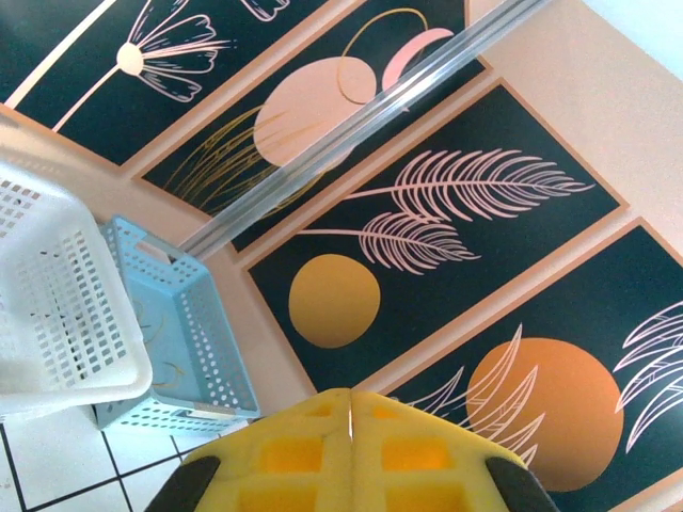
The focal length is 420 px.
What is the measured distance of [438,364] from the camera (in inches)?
28.47

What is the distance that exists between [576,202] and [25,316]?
79.7 cm

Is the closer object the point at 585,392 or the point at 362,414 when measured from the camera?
the point at 362,414

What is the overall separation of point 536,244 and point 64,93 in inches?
28.21

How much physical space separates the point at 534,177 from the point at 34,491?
2.594 ft

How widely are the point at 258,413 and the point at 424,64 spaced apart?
2.243 ft

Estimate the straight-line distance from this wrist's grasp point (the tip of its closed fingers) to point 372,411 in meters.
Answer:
0.01

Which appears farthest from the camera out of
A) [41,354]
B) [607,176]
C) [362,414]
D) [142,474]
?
[607,176]

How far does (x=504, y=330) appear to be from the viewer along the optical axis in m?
0.70

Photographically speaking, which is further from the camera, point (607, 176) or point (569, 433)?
point (607, 176)

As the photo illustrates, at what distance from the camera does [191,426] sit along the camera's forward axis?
1.752ft

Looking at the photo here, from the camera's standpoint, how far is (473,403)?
27.35 inches

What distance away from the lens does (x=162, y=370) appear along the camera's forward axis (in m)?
0.59

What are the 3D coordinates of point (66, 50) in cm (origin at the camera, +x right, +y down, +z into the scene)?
(-29.7, -22.6, 45.5)

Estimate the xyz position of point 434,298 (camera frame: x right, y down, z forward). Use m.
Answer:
(0.169, 0.070, 0.747)

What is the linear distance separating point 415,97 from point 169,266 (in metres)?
0.56

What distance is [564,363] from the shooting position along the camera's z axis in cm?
66.9

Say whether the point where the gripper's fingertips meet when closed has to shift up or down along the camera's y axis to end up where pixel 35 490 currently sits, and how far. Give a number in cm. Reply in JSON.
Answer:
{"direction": "down", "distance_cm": 16.6}

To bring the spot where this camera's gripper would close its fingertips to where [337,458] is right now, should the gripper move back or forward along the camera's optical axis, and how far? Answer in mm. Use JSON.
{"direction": "back", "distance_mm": 29}

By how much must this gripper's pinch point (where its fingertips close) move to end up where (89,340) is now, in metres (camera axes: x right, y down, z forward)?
(-0.257, 0.050, 0.334)

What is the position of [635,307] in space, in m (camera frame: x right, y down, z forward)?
(0.464, 0.077, 0.654)

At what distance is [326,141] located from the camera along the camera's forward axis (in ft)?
2.74

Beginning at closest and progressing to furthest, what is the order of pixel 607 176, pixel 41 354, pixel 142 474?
1. pixel 41 354
2. pixel 142 474
3. pixel 607 176

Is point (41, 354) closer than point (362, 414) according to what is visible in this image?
No

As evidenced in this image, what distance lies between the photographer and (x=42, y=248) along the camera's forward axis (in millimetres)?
469

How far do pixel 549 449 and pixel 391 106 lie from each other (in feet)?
2.16

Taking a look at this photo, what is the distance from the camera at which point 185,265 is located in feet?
2.33
